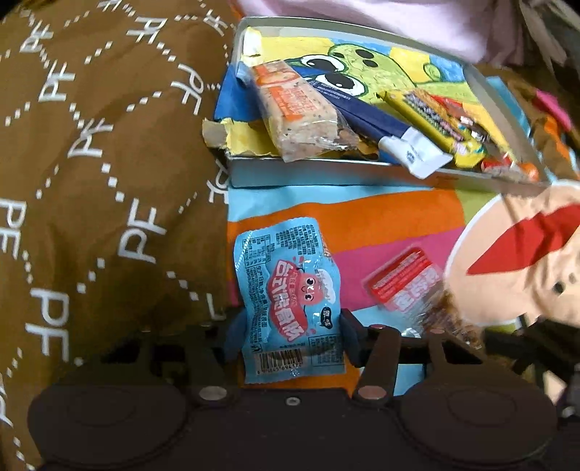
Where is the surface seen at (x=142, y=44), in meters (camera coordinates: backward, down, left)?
(-0.123, -0.141, 0.103)

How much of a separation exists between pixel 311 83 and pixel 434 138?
12.8 centimetres

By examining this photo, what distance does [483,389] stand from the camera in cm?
5.1

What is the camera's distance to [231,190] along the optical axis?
0.620 feet

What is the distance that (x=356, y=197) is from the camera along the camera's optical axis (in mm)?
193

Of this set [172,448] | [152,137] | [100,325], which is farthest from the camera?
[152,137]

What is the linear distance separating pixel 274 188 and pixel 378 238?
0.082 metres

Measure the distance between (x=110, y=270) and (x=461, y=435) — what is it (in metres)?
0.149

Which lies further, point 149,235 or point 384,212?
point 384,212

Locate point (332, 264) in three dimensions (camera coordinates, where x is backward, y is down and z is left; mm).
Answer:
(-145, 8, -21)

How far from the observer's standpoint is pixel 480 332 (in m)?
0.170

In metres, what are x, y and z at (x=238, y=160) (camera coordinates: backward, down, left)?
(-0.161, -0.056, 0.034)

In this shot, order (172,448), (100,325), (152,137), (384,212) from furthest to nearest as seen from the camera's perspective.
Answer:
(384,212) → (152,137) → (100,325) → (172,448)

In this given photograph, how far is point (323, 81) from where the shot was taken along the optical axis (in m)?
0.245

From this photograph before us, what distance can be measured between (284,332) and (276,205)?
91 millimetres

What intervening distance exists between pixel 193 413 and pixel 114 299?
9.1 cm

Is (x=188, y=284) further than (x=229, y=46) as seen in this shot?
No

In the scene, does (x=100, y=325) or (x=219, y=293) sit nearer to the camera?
(x=100, y=325)

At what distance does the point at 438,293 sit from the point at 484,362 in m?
0.110

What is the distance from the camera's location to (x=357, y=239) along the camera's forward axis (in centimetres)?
17.9

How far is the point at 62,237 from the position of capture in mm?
97

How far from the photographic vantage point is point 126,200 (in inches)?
4.71

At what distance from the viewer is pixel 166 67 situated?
0.431 ft
